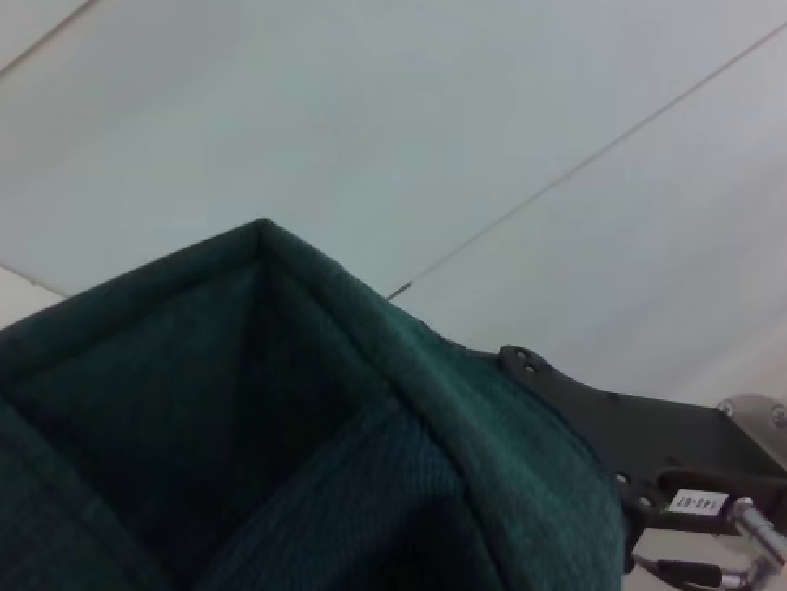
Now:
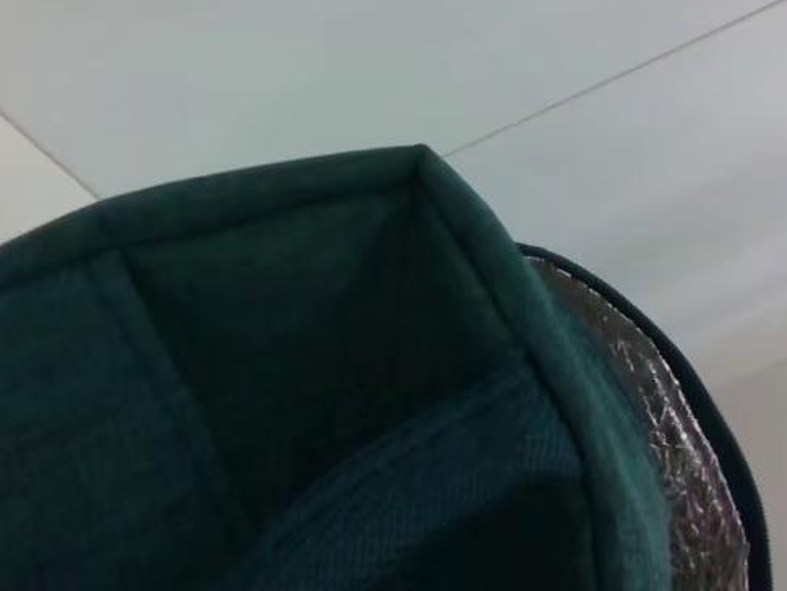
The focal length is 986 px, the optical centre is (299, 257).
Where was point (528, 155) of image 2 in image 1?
[547, 226]
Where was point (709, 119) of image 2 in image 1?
[713, 160]
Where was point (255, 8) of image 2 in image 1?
[270, 170]
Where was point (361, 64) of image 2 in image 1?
[372, 189]
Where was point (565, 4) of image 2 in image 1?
[544, 103]
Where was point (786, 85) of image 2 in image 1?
[779, 117]
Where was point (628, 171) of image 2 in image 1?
[649, 219]
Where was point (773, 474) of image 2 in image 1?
out of view
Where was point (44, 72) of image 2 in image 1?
[104, 256]
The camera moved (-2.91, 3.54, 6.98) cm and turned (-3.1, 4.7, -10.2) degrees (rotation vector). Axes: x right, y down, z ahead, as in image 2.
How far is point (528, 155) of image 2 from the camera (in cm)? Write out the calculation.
Same point in image 1: (547, 226)
Lens distortion: small
Without the rotation = (547, 226) rotated by (3.1, -4.7, 10.2) degrees = (470, 210)
Disparity in x = 470 - 528 = -58 px
Pixels from centre = 470 - 299 = 171 px
Depth = (focal length * move right - pixels from centre * move ahead) / disparity = (986 * (-2.91) - 171 * 6.98) / (-58) = (-2869.26 - 1193.58) / (-58) = -4062.84 / (-58) = 70.0 cm
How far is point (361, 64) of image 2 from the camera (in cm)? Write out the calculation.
Same point in image 1: (372, 189)
Lens distortion: small
Without the rotation = (372, 189) rotated by (3.1, -4.7, 10.2) degrees = (307, 143)
Disparity in y = 143 - 64 = 79 px
Pixels from centre = 143 - 257 = -114 px
Depth = (focal length * move down - pixels from centre * move ahead) / disparity = (986 * 3.54 - (-114) * 6.98) / 79 = (3490.44 - (-795.72)) / 79 = 4286.16 / 79 = 54.3 cm
